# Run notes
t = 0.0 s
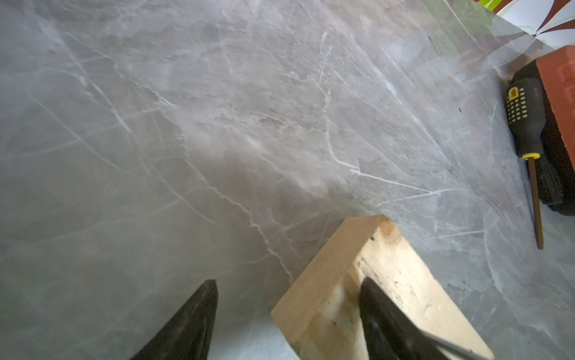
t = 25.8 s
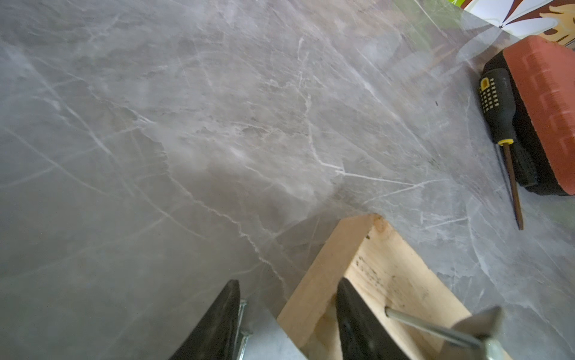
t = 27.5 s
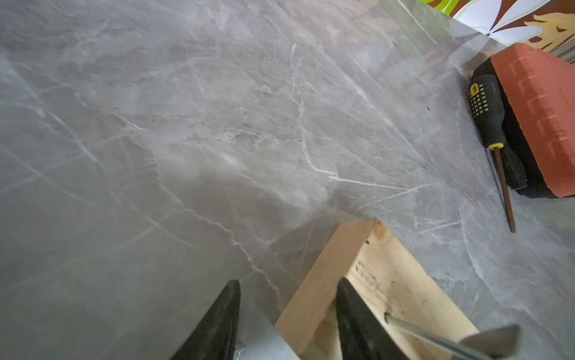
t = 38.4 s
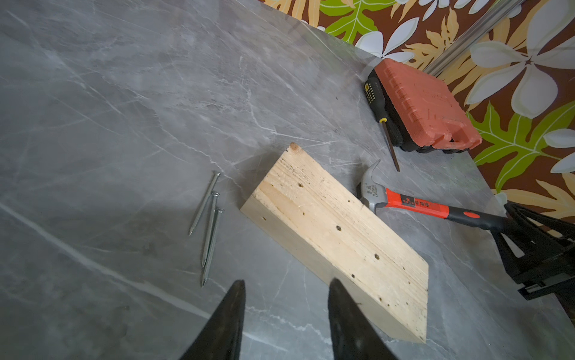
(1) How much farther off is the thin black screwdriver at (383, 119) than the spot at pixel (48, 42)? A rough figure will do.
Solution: 21 centimetres
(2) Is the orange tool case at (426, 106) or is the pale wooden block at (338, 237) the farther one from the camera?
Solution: the orange tool case
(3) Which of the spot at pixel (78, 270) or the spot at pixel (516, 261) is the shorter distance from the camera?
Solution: the spot at pixel (78, 270)
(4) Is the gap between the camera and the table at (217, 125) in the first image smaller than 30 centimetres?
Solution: yep
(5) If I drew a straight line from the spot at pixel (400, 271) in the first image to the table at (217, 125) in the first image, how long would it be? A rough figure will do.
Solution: 14 centimetres
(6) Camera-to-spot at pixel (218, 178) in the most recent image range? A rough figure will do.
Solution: 20 centimetres
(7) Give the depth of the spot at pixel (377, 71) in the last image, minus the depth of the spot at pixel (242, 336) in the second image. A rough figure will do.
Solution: 31 centimetres
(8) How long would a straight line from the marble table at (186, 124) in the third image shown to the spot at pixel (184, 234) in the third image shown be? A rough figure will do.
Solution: 7 centimetres
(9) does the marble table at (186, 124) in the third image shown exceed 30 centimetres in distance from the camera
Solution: nope
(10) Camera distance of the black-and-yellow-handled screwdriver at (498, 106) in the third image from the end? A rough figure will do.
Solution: 25 centimetres
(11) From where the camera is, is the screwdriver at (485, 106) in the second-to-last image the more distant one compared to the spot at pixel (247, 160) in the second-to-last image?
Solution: yep
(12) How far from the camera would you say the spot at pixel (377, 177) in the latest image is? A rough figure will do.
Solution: 32 centimetres
